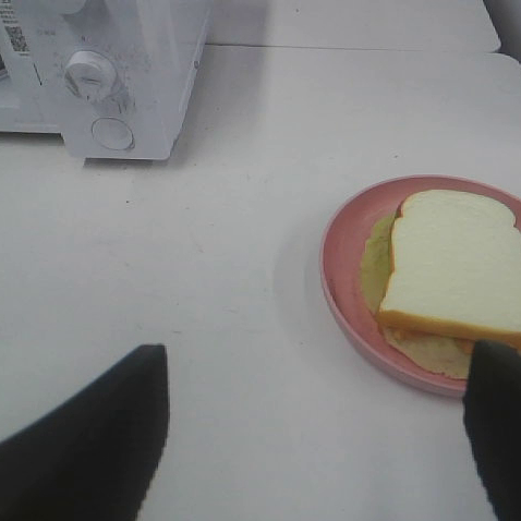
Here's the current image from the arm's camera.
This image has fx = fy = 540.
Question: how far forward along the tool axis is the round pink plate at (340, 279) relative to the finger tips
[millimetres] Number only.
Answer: 293

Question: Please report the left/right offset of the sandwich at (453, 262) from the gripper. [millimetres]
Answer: right: 105

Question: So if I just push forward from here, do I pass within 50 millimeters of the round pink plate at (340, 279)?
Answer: no

